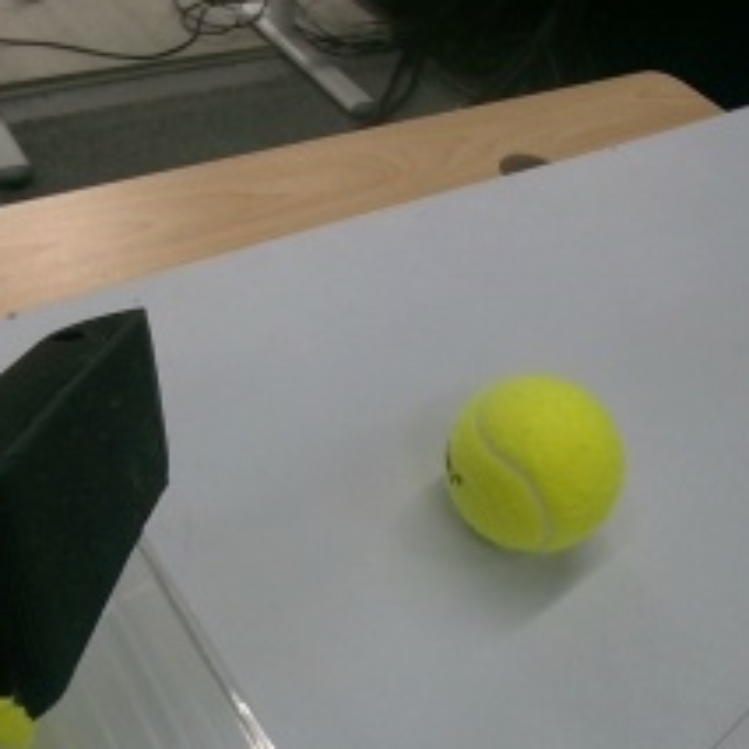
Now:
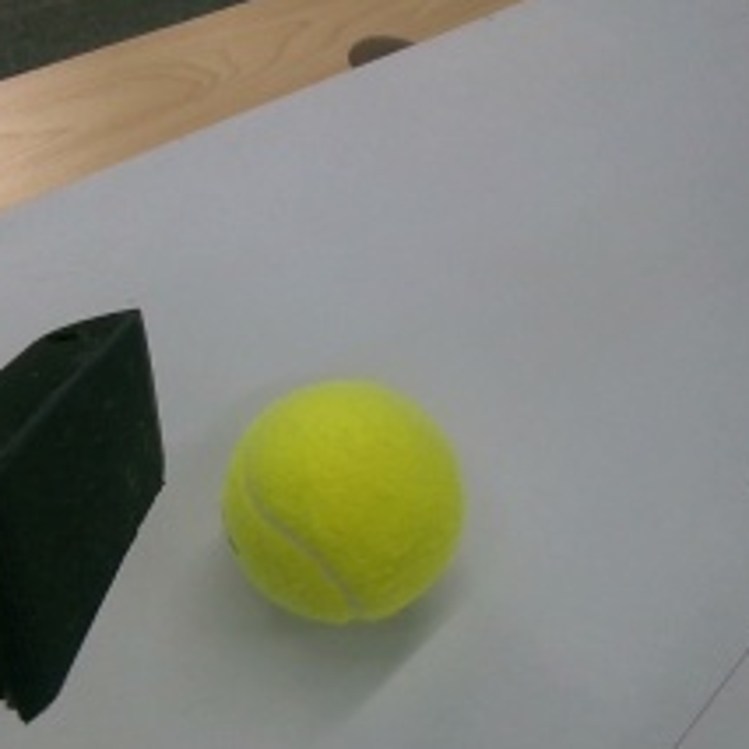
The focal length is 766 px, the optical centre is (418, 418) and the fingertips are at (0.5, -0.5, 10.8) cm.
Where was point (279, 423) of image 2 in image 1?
[504, 392]
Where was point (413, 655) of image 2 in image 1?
[566, 594]
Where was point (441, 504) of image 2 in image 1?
[616, 461]
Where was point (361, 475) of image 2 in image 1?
[568, 429]
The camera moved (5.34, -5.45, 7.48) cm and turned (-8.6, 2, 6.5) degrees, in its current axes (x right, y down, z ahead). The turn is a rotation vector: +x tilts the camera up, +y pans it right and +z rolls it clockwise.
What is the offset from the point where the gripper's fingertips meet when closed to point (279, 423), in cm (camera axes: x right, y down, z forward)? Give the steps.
In image 1: (504, 392)
Lens distortion: small
With the camera's turn undone = (504, 392) rotated by (8.6, -2, -6.5) degrees = (468, 268)
Parallax in x = 468 − 279 = 189 px
Pixels from centre = 468 − 418 = 50 px
Depth = (focal length × move right − pixels from centre × move ahead) ÷ parallax = (766 × 5.34 − 50 × 7.48) ÷ 189 = (4090.44 − 374) ÷ 189 = 3716.44 ÷ 189 = 19.7 cm
Right of the camera = (x − centre x) × depth ÷ focal length = (279 − 418) × 19.7 ÷ 766 = -3.6 cm
Down from the camera = (y − centre y) × depth ÷ focal length = (423 − 418) × 19.7 ÷ 766 = 0.1 cm
Offset = (right, down, depth) − fingertips = (-3.6, 0.1, 19.7) − (0.5, -0.5, 10.8) = (-4.1, 0.6, 8.9) cm
Between the fingers? no
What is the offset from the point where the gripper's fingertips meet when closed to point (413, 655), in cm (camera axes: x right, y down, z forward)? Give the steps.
In image 1: (566, 594)
Lens distortion: small
With the camera's turn undone = (566, 594) rotated by (8.6, -2, -6.5) degrees = (548, 460)
Parallax in y = 460 − 655 = -195 px
Pixels from centre = 460 − 418 = 42 px
Depth = (focal length × move down − pixels from centre × move ahead) ÷ parallax = (766 × (-5.45) − 42 × 7.48) ÷ (-195) = (-4174.7 − 314.16) ÷ (-195) = -4488.86 ÷ (-195) = 23.0 cm
Right of the camera = (x − centre x) × depth ÷ focal length = (413 − 418) × 23.0 ÷ 766 = -0.2 cm
Down from the camera = (y − centre y) × depth ÷ focal length = (655 − 418) × 23.0 ÷ 766 = 7.1 cm
Offset = (right, down, depth) − fingertips = (-0.2, 7.1, 23.0) − (0.5, -0.5, 10.8) = (-0.7, 7.6, 12.2) cm
Between the fingers? no
